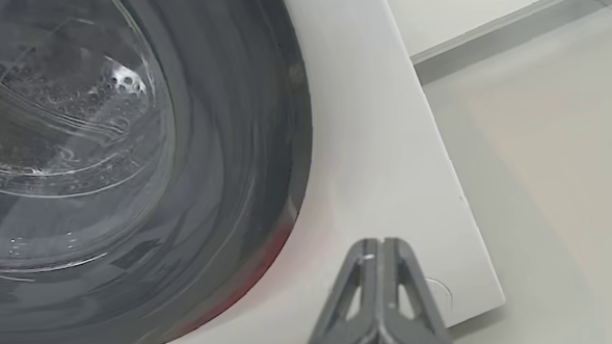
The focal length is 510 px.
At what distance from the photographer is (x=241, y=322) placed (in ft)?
1.774

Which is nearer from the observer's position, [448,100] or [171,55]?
[171,55]

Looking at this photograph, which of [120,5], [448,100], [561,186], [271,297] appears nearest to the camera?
[120,5]

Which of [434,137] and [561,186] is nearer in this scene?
[434,137]

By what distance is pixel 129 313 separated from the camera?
1.578 feet

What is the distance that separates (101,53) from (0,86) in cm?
8.6

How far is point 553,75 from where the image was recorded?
0.940 m

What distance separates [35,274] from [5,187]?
7.8 cm

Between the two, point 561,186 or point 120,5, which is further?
point 561,186

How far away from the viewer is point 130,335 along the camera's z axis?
0.492 metres

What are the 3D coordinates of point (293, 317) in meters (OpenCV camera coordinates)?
(-0.014, 0.155, 0.543)

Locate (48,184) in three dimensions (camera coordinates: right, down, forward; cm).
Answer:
(-21.5, 1.3, 47.7)

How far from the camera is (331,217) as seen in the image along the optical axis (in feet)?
1.585

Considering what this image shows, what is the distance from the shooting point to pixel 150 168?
45.6cm

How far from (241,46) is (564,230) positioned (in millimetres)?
499

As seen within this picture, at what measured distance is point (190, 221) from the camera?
1.490 ft

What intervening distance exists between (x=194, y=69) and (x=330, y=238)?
19.6cm

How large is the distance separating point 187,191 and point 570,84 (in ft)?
2.462

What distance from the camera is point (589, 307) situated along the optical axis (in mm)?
537

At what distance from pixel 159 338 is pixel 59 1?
29.1 centimetres

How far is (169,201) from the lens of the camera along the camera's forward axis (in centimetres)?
45.4

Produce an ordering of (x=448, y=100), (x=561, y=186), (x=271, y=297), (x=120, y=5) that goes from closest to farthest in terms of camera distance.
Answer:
1. (x=120, y=5)
2. (x=271, y=297)
3. (x=561, y=186)
4. (x=448, y=100)

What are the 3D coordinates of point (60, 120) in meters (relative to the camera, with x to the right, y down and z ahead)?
(-0.193, -0.039, 0.458)
